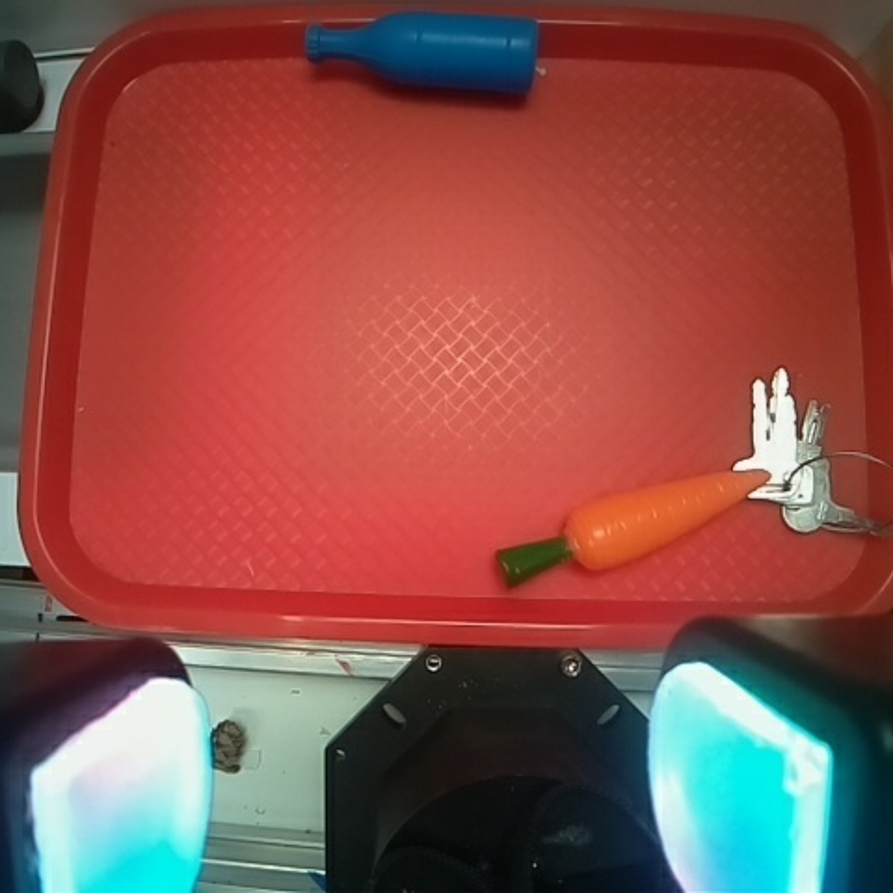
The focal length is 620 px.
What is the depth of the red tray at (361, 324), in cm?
30.0
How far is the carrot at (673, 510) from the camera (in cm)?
28.8
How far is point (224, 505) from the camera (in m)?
0.289
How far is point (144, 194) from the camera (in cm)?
30.3
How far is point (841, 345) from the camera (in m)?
0.285
